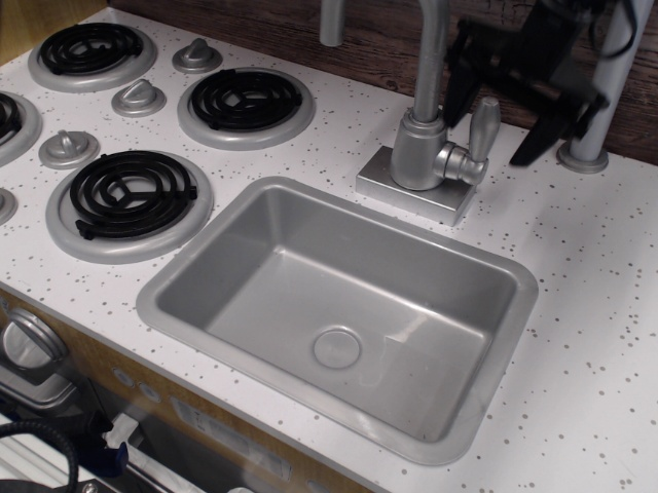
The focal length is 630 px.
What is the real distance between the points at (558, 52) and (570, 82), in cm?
2.8
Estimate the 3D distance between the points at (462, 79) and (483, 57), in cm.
2.2
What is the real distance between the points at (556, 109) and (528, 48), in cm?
4.6
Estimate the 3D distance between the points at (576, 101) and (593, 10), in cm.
5.3
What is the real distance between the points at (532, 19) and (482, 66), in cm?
5.1
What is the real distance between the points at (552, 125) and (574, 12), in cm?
7.3
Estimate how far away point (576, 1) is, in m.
0.329
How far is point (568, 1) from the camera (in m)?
0.333
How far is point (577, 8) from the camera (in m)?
0.331
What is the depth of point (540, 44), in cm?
35.8
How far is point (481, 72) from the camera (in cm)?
39.9
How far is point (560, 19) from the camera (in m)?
0.333
